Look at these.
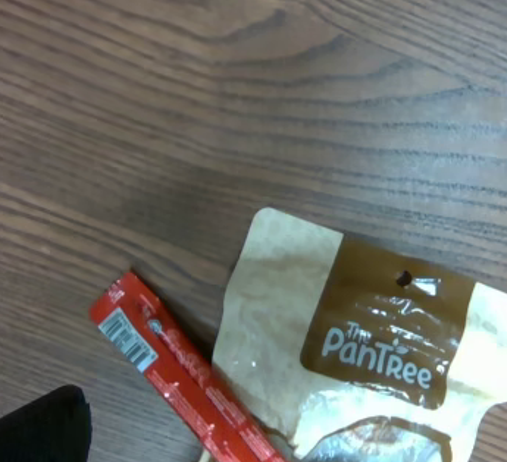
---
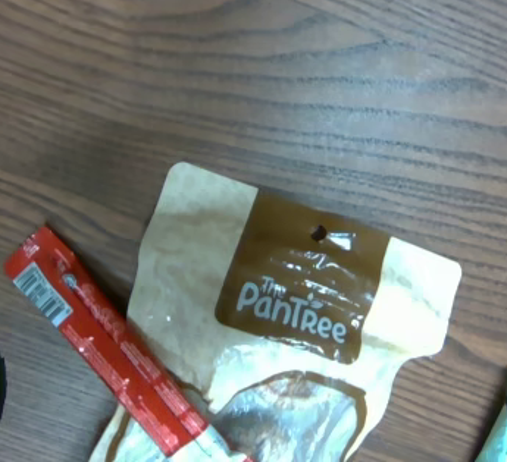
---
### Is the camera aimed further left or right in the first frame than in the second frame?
left

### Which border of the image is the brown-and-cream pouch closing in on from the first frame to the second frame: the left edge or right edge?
left edge

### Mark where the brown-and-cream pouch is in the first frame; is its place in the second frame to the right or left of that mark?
left

